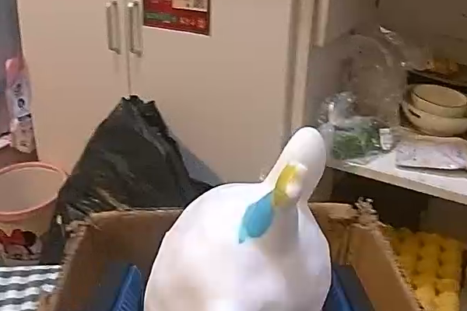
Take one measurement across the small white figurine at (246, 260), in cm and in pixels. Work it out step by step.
Physical size ≈ 4.0 cm
Opposite edges: (158, 253), (330, 267)
Size in pixels = √((330 − 158)² + (267 − 253)²) = 173 px
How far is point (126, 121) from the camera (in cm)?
86.0
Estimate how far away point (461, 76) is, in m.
0.92
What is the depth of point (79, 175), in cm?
92.3
